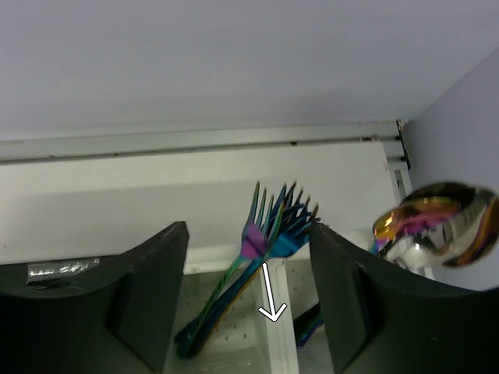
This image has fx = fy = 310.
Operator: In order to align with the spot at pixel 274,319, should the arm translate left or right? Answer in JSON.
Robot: {"answer": "right"}
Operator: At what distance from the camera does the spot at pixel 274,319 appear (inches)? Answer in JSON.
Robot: {"answer_in": 7.8}
